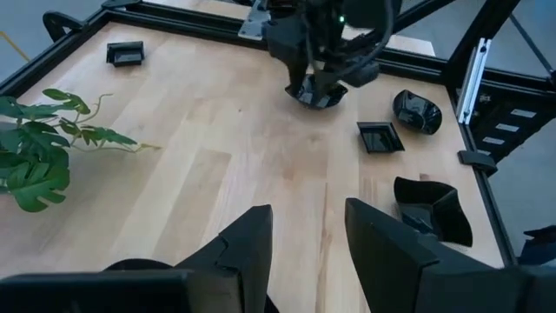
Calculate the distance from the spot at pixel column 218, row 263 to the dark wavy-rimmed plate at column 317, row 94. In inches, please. 15.2 inches
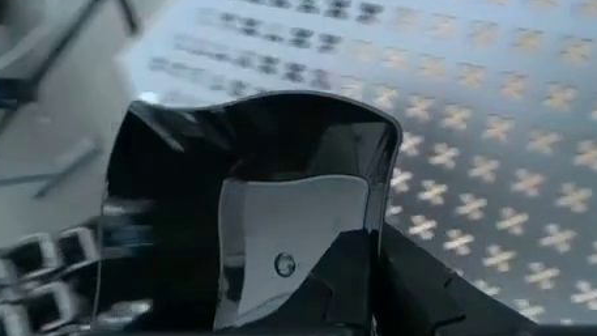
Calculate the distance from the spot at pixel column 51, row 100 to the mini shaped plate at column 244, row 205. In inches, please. 83.7 inches
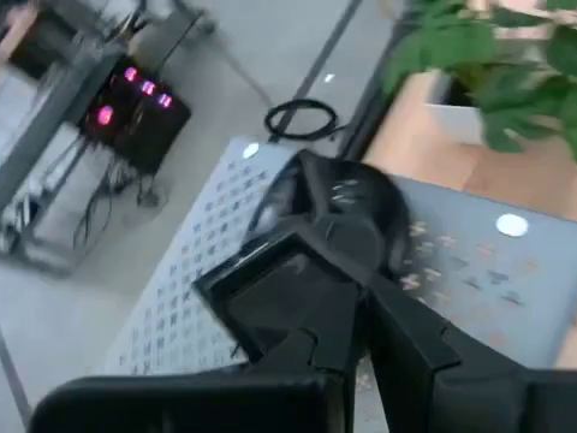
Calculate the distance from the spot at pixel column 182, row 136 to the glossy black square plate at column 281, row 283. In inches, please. 91.5 inches
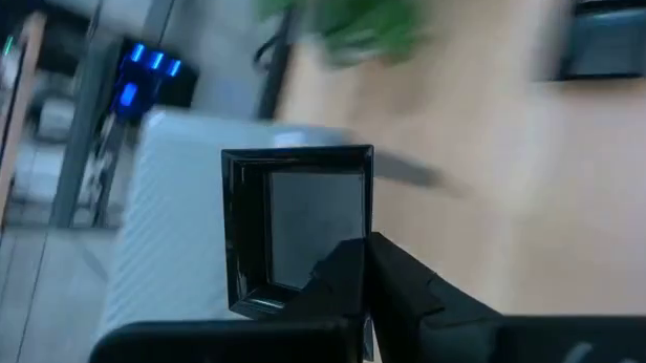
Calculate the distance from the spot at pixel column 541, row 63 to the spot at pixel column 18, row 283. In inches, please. 148.5 inches
